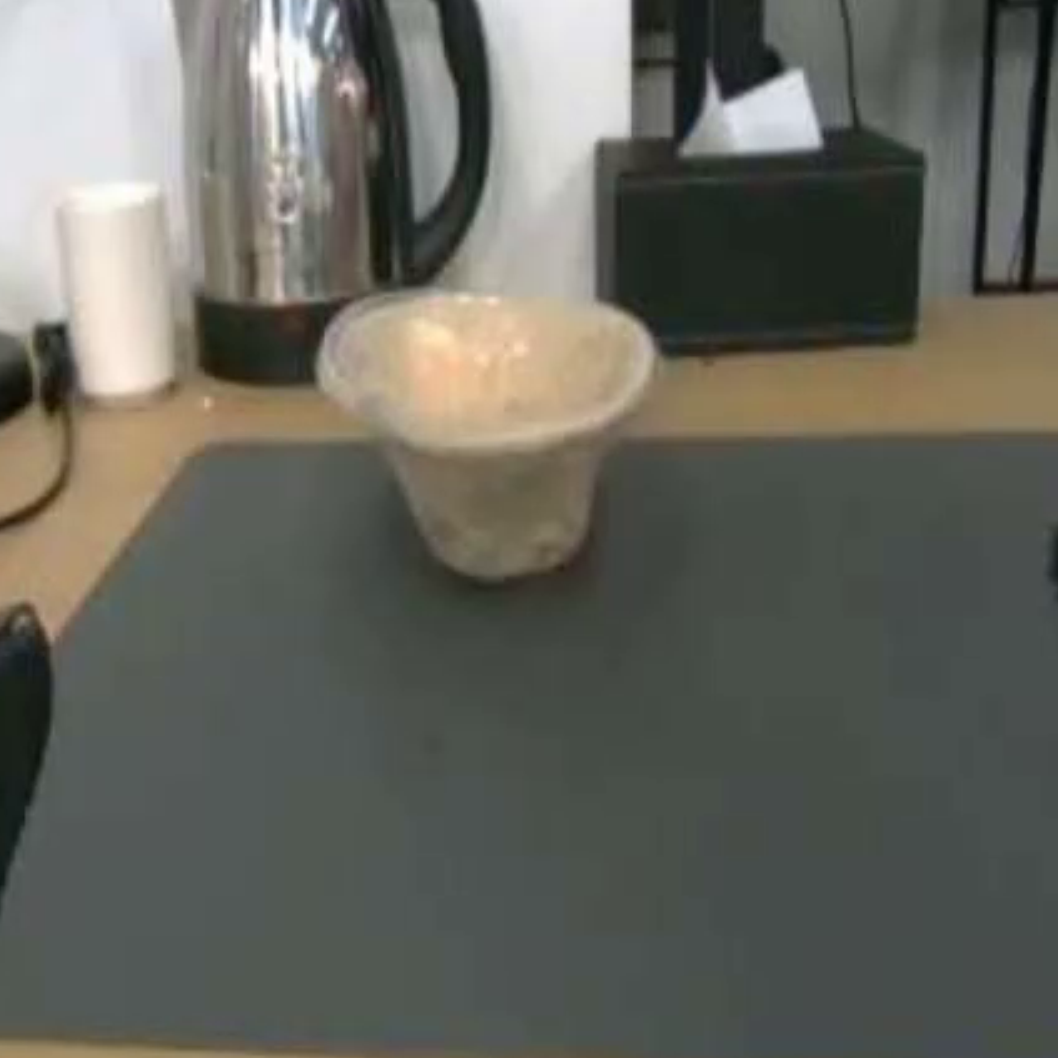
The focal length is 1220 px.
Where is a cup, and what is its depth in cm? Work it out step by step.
Pixel: (108, 223)
Edge pixels: (66, 297), (170, 286)
Apparent size = sqrt((170 - 66)^2 + (297 - 286)^2) = 105 px
Real size: about 6.3 cm
Distance from the camera = focal length * real size / apparent size = 1220 * 6.3 / 105 = 73.2 cm
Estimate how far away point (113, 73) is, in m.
0.893
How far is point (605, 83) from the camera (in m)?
0.861
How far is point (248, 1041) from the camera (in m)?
0.295
